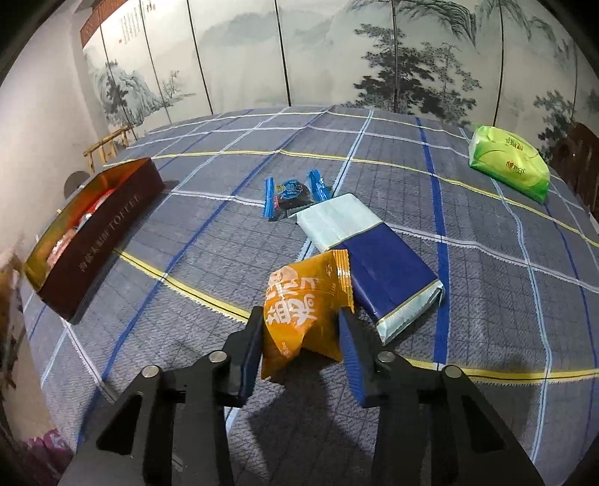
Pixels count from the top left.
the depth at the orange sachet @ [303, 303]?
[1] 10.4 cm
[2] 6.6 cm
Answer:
[1]
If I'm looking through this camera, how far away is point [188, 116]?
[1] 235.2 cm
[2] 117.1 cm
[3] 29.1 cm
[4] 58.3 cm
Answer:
[2]
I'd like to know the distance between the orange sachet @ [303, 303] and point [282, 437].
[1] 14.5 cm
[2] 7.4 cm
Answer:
[2]
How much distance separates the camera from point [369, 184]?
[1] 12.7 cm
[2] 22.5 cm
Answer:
[2]
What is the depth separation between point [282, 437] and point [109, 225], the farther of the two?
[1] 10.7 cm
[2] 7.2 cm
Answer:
[1]
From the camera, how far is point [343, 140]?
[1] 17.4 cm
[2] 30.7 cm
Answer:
[2]
